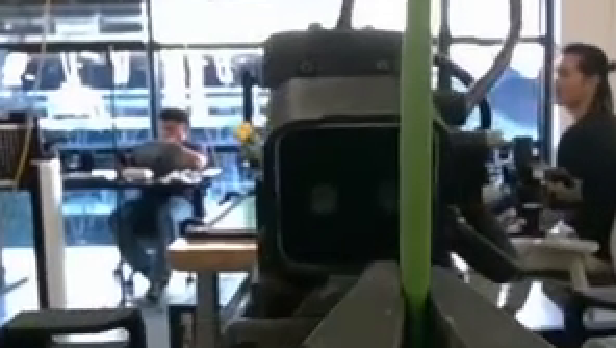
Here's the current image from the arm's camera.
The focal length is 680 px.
* **the spot at (232,30) z distance from camera:** 4.09 m
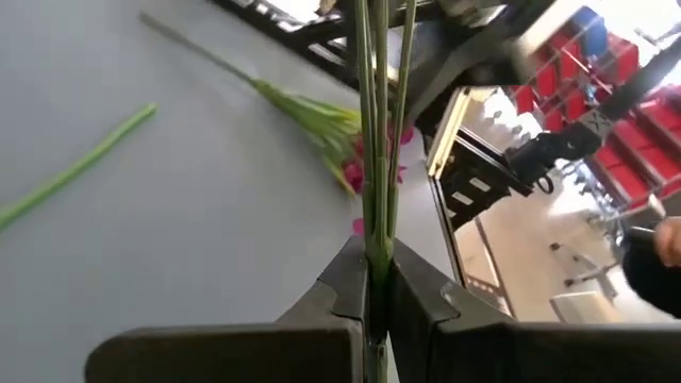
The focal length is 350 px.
* **the spot at (567,285) z distance from camera:** 2.57 m
